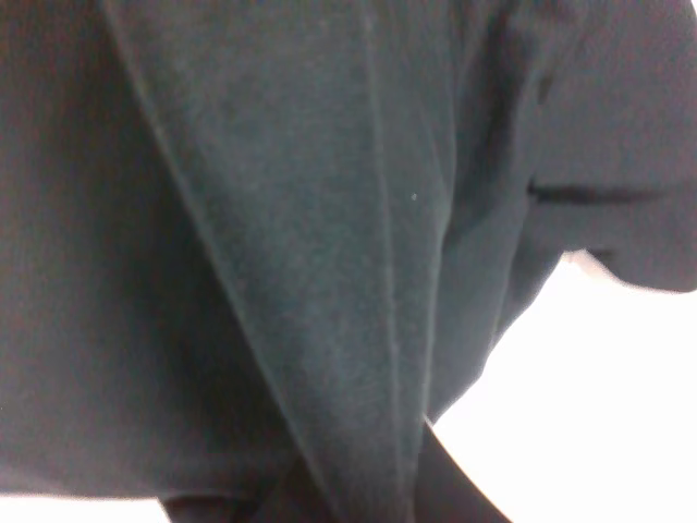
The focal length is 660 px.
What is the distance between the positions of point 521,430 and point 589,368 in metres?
0.05

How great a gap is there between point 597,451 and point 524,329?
9.3 cm

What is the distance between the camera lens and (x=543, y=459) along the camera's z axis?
355 mm

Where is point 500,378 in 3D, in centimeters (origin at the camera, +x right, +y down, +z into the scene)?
(7.5, 5.9, 33.5)

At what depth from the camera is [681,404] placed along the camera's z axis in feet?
1.28

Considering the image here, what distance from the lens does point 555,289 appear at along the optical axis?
1.108 ft

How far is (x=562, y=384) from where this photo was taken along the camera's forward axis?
1.156ft

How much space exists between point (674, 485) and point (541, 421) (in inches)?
4.60

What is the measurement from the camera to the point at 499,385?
33.6 centimetres

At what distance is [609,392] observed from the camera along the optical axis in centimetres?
36.6

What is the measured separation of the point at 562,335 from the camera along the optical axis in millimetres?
346

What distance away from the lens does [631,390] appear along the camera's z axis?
1.223 ft

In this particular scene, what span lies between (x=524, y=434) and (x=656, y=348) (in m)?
0.09

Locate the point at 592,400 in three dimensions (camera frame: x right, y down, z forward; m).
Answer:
(0.131, 0.075, 0.363)

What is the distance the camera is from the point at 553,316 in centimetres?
34.1

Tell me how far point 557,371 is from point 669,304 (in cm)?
8.0

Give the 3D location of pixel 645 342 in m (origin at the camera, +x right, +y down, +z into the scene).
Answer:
(0.163, 0.045, 0.371)

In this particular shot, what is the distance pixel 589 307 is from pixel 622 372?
0.05 metres
